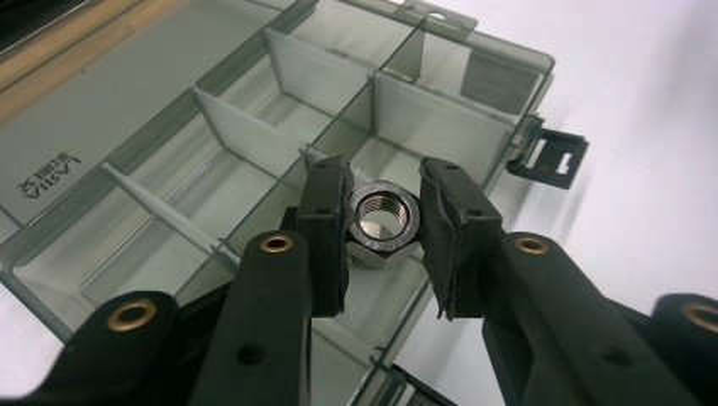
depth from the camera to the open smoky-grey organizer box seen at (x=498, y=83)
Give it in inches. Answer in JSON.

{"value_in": 7.2}

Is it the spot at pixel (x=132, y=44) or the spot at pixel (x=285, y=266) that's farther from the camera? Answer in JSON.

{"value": "spot at pixel (x=132, y=44)"}

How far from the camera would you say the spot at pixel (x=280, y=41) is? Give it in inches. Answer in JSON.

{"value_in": 7.1}

